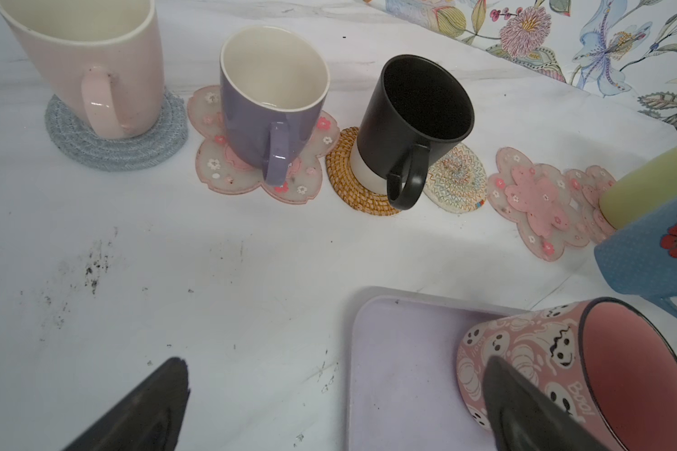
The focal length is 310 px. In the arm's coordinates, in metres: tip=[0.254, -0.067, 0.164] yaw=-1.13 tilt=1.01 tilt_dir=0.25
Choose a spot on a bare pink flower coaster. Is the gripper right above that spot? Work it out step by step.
Bare pink flower coaster: at (536, 201)
Going straight down, the gripper lands at: (270, 386)
Offset right in the image ≈ 0.328 m
Offset up in the image ≈ 0.198 m
Image right, in the arm's axes = (cos(yaw), sin(yaw)) = (cos(-1.13), sin(-1.13)) = (0.427, -0.904)
Image up, in the arm's axes = (-sin(yaw), cos(yaw)) = (0.904, 0.427)
Move = offset right · image right + offset up · image up = 0.328 · (0.427, -0.904) + 0.198 · (0.904, 0.427) = (0.319, -0.212) m
Target = tip + move = (0.254, -0.067) + (0.319, -0.212) = (0.573, -0.279) m
Distance to move = √(0.319² + (-0.212)²) = 0.383 m
Lined up (within 0.02 m)? 0.383 ≥ 0.02, so no
